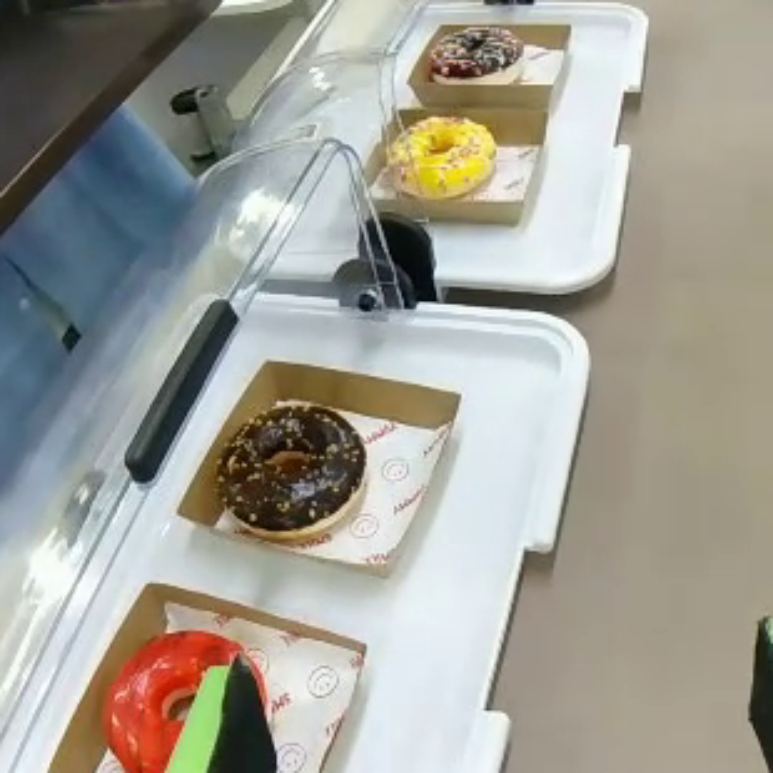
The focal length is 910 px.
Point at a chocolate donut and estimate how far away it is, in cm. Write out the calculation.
Pixel: (292, 465)
Edges: (218, 472), (362, 472)
Apparent size = 362 − 218 = 144 px
Physical size ≈ 9.0 cm
Depth = focal length × physical size / apparent size = 910 × 9.0 / 144 = 56.9 cm
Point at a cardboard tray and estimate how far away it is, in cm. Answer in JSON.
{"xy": [519, 96], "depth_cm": 79.4}
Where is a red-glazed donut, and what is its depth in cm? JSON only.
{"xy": [148, 696], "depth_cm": 44.3}
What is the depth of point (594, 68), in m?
0.843
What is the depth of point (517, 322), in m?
0.606
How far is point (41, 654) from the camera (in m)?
0.307
